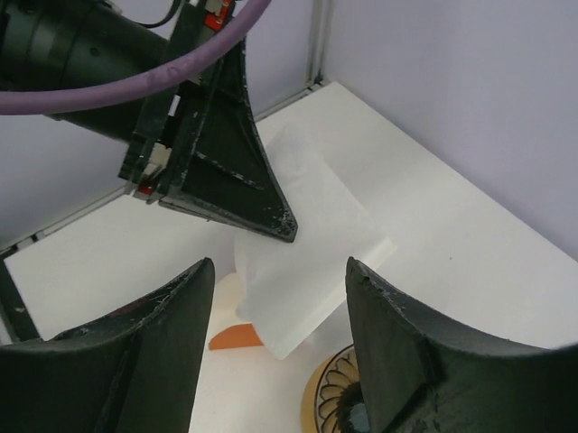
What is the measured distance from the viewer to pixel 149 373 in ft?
0.25

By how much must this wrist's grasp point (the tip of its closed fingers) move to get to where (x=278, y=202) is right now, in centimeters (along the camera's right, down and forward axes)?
(-0.2, -3.0, 5.6)

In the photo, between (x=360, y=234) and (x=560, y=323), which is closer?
(x=360, y=234)

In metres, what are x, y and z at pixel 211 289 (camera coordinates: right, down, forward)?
(-0.031, 0.028, 0.143)

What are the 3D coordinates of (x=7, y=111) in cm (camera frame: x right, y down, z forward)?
(-8.9, -3.4, 11.0)

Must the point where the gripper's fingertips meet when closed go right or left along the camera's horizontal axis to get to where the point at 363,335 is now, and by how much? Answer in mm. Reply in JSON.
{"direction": "right", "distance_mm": 28}

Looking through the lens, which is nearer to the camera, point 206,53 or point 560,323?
point 206,53

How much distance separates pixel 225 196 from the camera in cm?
18.8

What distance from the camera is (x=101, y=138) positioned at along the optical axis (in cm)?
58.3

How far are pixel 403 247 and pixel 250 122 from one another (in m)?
0.45

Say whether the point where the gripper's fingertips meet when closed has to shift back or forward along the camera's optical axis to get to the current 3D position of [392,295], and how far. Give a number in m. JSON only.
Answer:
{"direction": "back", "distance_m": 0.045}

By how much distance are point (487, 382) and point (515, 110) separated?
24.01 inches

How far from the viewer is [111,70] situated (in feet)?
0.49

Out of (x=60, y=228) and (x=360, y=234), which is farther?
(x=60, y=228)

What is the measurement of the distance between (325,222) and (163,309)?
0.458 feet

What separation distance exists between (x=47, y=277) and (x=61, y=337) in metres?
0.54

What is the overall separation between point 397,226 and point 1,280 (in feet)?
2.01

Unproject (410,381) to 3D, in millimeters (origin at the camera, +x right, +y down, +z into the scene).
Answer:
(26, 34, 74)

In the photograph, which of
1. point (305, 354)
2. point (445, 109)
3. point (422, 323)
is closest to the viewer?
point (422, 323)

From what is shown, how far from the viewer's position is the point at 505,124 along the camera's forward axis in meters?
0.56

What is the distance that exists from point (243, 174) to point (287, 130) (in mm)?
49

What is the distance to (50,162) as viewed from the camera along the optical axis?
0.55 metres

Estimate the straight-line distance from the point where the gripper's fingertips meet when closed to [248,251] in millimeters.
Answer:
75

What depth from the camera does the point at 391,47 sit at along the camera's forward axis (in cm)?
64.2

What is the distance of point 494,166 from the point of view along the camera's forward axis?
2.000ft

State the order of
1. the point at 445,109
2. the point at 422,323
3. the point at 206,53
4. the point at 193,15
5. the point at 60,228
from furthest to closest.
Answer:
the point at 445,109 > the point at 60,228 > the point at 193,15 > the point at 206,53 > the point at 422,323

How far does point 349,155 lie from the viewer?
26.53 inches
